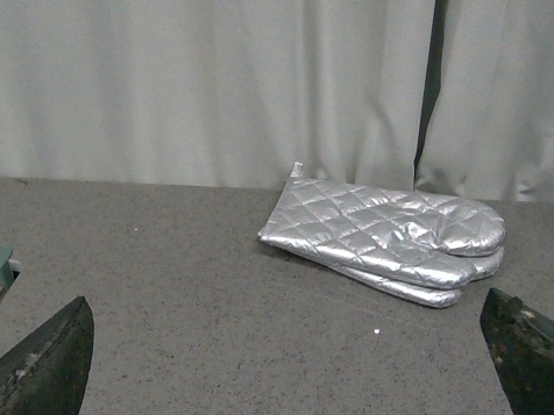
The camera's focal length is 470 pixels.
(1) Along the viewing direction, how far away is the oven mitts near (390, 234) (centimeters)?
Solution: 52.1 cm
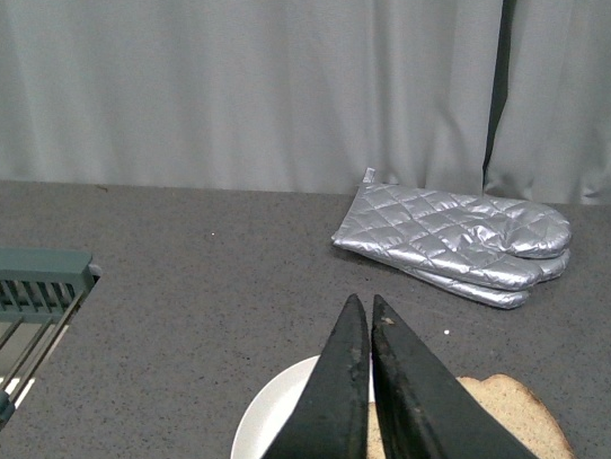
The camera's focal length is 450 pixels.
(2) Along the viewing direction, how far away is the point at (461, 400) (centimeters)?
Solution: 6.7 cm
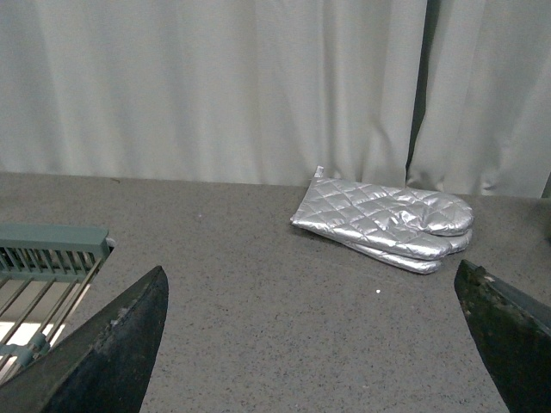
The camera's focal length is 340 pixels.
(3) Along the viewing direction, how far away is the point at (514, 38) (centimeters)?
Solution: 51.8 cm
